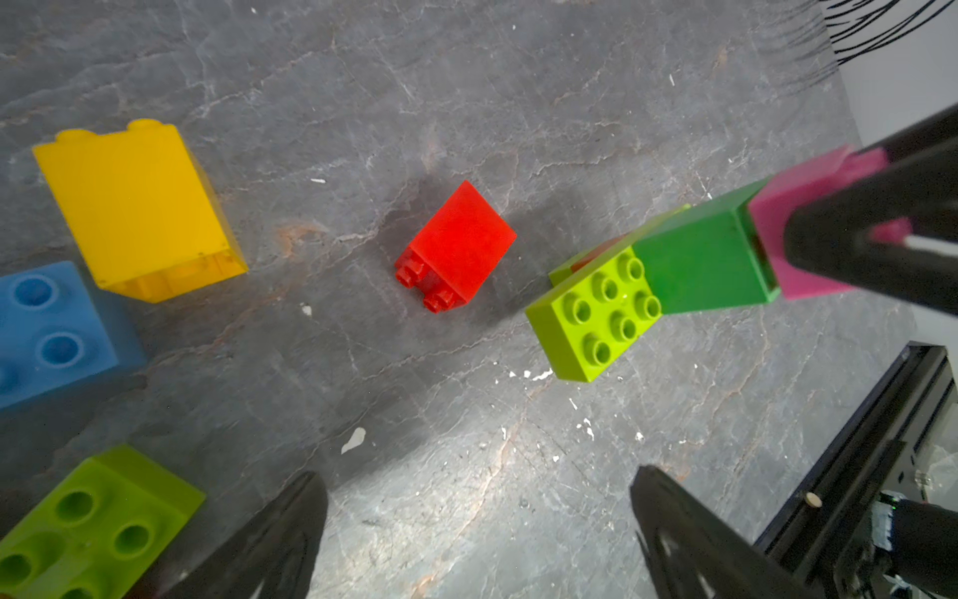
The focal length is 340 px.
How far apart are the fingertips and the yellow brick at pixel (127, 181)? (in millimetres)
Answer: Right now, the yellow brick at pixel (127, 181) is 128 mm from the gripper tips.
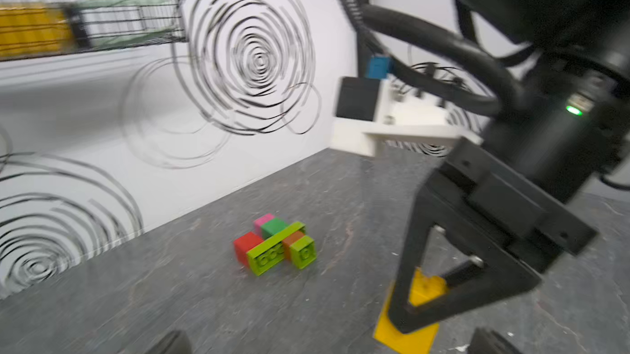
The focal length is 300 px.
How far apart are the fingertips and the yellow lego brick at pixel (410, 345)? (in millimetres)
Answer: Right now, the yellow lego brick at pixel (410, 345) is 108 mm from the gripper tips.
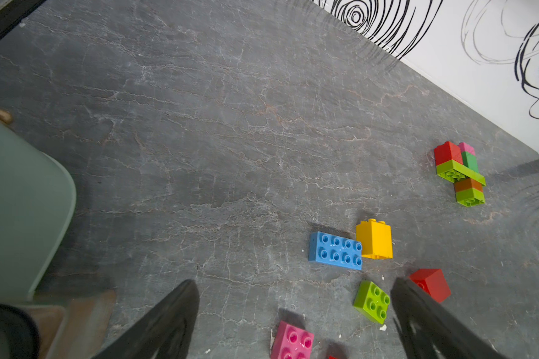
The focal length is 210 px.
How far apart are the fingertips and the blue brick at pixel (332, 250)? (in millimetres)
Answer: Right now, the blue brick at pixel (332, 250) is 166 mm from the gripper tips.
